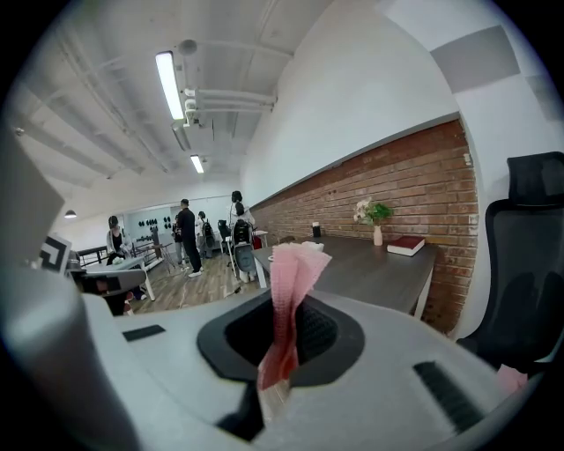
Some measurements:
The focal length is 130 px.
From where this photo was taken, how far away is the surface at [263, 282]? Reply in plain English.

About 1.25 metres from the camera.

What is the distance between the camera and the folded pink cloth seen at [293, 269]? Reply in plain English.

The folded pink cloth seen at [293, 269] sits about 0.09 metres away.

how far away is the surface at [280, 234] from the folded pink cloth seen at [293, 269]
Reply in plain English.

My estimate is 2.54 metres.

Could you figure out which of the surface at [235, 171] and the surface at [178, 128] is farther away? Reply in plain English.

The surface at [235, 171] is deeper.

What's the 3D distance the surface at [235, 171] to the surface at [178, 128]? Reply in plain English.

Somewhere around 3.60 metres.

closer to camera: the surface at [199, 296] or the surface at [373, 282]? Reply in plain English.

The surface at [373, 282] is closest.

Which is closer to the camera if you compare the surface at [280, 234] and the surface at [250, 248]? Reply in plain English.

The surface at [250, 248], it seems.

